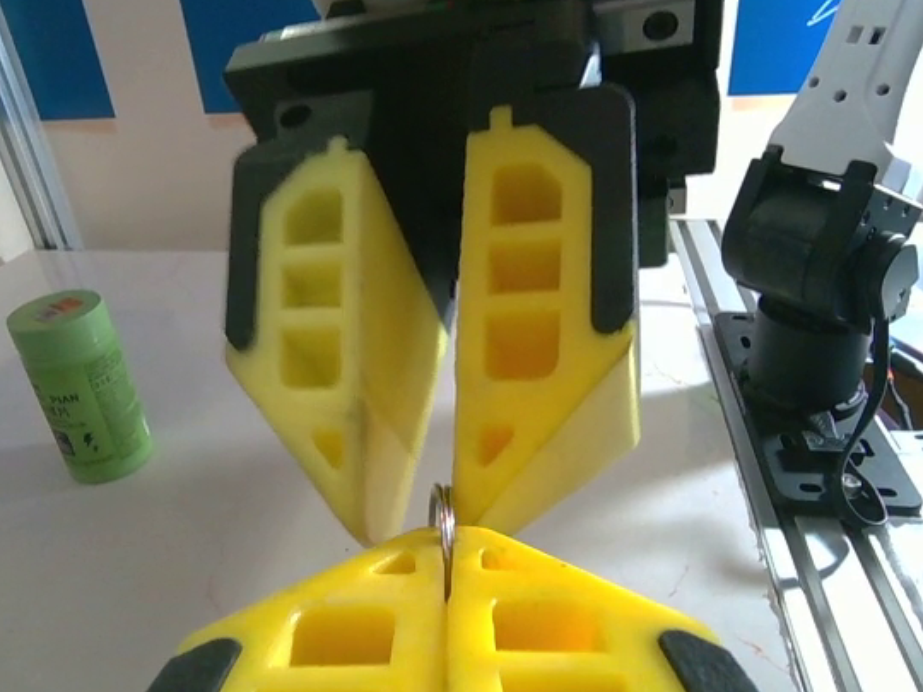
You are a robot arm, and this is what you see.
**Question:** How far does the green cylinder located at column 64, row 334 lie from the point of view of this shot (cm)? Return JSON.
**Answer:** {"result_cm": 35.6}

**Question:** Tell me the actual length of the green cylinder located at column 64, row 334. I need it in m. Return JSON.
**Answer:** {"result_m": 0.114}

